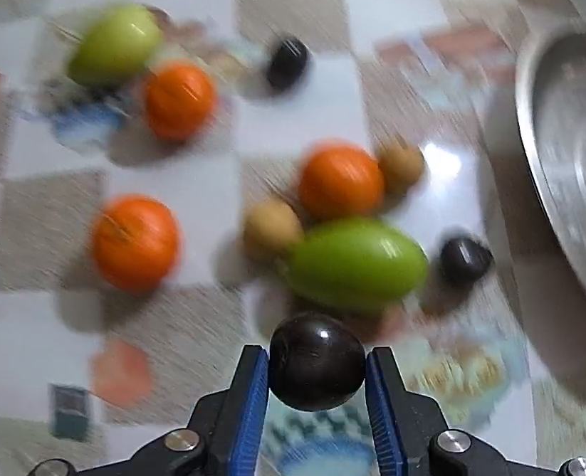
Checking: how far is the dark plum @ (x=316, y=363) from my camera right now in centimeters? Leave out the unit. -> 11.5
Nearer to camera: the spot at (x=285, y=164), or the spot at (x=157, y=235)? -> spot at (x=157, y=235)
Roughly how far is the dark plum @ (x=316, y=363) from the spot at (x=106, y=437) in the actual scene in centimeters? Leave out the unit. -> 10.9
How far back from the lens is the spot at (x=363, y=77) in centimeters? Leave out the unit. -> 21.8
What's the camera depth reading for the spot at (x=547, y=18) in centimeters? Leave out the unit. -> 24.7
